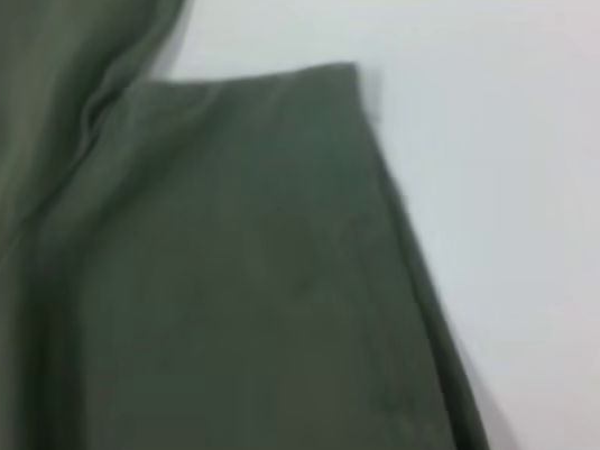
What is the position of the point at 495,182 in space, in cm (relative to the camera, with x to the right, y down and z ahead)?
(6.7, -1.5, 23.8)

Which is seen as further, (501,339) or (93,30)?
(93,30)

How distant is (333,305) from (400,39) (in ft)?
0.34

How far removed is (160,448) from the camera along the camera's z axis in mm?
217

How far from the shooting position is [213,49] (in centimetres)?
25.8

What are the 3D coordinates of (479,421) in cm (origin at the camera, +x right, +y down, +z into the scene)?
(5.5, 6.0, 21.3)

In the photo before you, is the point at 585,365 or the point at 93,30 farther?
the point at 93,30

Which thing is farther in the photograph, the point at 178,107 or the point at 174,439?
the point at 178,107

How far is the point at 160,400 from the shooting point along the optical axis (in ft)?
0.73

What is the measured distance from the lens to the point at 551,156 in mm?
240

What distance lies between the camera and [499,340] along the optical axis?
0.725ft

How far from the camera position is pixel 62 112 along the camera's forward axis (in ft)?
0.83

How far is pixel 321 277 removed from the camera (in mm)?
232

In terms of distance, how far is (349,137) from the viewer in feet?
0.81

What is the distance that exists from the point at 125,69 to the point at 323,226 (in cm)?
9.8

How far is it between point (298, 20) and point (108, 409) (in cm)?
15.7

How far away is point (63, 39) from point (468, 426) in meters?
0.20

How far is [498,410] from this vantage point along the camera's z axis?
8.44 inches

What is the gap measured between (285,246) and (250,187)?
27 millimetres

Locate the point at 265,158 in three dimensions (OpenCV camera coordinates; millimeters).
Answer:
(-13, -25, 250)
